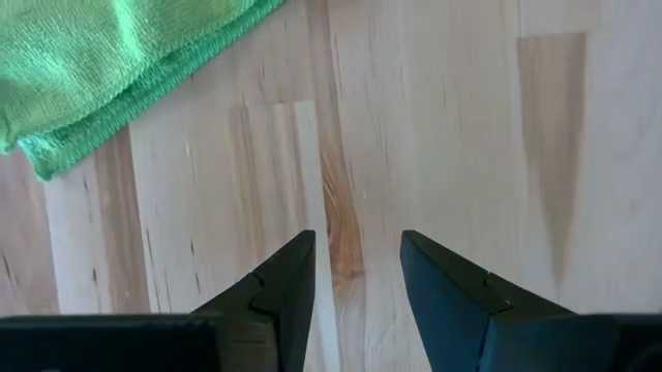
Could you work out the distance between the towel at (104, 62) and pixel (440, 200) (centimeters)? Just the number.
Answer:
15.6
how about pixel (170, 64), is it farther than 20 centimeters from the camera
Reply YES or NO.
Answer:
NO
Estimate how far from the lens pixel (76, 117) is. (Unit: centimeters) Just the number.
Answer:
14.1
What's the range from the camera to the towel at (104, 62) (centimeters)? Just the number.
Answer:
13.9
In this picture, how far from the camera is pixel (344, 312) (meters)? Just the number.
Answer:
0.152
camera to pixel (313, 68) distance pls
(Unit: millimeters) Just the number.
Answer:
149
